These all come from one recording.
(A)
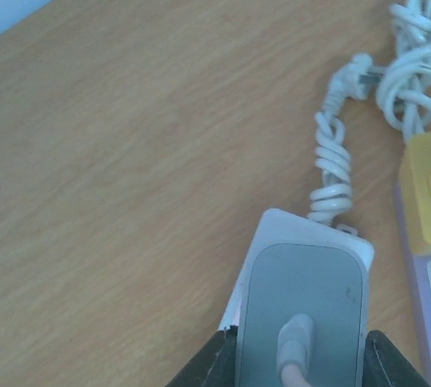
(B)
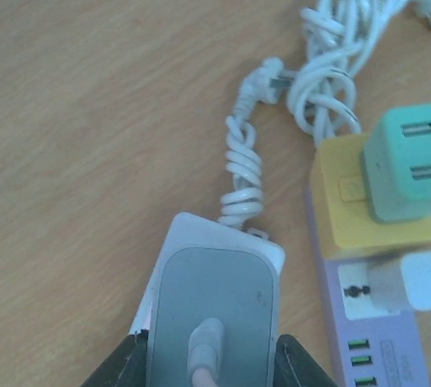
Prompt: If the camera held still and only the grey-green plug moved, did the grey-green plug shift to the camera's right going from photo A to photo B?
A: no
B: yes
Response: A

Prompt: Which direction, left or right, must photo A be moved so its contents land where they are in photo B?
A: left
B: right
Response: A

